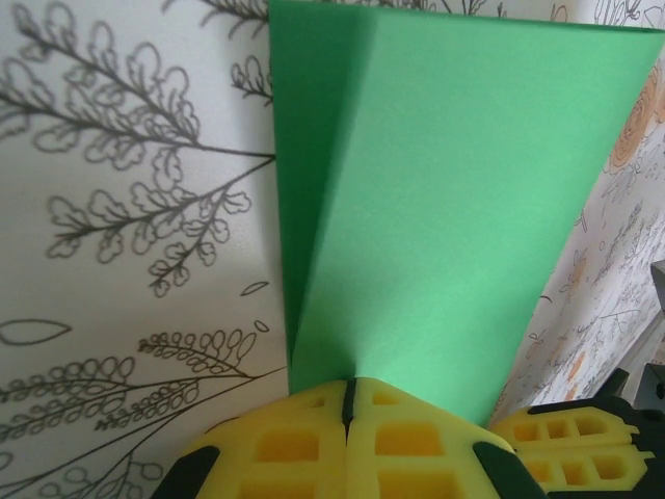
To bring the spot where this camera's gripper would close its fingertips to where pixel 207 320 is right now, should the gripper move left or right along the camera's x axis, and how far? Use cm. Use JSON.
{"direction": "left", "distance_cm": 2.2}

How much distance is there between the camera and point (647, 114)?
0.166 meters

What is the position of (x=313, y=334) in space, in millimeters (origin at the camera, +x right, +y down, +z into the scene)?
(-4, 16, 79)

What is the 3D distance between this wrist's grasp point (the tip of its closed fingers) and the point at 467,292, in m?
0.043

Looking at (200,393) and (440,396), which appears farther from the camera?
(440,396)

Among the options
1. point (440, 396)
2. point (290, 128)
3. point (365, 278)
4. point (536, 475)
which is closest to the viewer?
point (290, 128)

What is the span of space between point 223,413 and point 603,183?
6.52 inches

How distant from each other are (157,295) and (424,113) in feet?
0.172

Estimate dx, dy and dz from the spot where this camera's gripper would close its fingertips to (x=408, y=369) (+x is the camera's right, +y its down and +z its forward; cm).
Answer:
(1.7, -0.3, 1.3)

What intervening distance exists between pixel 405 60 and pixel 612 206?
0.165 m

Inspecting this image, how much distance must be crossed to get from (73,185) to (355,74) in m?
0.040

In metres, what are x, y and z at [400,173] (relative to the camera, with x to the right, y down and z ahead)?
(0.012, -0.014, 0.074)

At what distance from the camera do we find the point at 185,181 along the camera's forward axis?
52 mm

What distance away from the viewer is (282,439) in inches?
2.78

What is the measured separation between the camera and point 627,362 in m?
0.414

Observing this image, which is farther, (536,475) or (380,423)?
(536,475)

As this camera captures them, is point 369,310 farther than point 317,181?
Yes

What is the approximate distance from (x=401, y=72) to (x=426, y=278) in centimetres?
4.7

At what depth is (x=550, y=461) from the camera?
0.487 ft

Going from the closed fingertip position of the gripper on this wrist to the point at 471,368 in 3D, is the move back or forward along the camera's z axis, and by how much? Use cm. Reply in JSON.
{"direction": "forward", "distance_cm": 3.6}

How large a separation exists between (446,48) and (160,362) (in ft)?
0.220

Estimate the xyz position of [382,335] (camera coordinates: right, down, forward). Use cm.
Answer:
(1.1, 1.9, 9.2)

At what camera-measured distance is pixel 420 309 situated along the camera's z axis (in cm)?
9.7

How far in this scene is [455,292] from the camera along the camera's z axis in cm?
10.4

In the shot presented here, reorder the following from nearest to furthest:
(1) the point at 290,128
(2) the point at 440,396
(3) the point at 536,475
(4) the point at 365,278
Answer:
(1) the point at 290,128 → (4) the point at 365,278 → (2) the point at 440,396 → (3) the point at 536,475

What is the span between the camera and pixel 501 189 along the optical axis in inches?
3.83

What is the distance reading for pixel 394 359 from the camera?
0.327 feet
